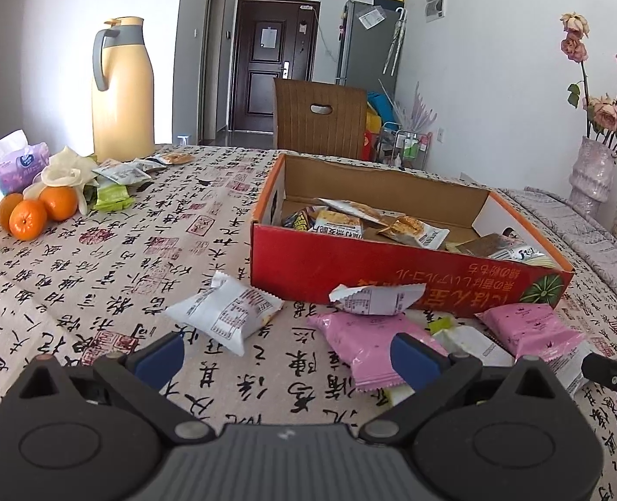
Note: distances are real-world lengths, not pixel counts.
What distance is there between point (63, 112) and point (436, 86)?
322.9 centimetres

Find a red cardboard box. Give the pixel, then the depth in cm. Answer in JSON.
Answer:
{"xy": [381, 265], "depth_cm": 24.8}

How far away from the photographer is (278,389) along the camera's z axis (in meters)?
0.195

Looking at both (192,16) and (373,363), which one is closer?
(373,363)

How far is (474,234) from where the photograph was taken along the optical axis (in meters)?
0.457

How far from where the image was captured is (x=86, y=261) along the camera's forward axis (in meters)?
0.276

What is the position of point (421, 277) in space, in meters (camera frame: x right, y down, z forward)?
(0.093, 0.022, 0.254)

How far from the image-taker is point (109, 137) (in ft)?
1.726

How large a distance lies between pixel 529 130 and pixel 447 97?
0.872 meters

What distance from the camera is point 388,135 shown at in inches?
84.40

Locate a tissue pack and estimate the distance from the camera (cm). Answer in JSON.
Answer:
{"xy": [19, 168], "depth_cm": 31.2}

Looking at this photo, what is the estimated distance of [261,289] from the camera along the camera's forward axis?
0.269 m

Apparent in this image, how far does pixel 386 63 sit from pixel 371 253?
10.112ft

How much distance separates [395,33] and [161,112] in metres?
2.252

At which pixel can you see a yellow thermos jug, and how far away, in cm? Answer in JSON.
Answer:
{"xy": [123, 92], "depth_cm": 49.6}

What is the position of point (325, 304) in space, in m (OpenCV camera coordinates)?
(0.014, 0.046, 0.275)

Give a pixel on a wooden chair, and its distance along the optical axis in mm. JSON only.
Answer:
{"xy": [320, 116], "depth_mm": 1187}

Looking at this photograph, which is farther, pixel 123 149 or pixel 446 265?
pixel 123 149

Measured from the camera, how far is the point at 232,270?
301mm

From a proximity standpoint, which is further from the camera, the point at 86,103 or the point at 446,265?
the point at 86,103

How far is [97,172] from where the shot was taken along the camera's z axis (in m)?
0.389
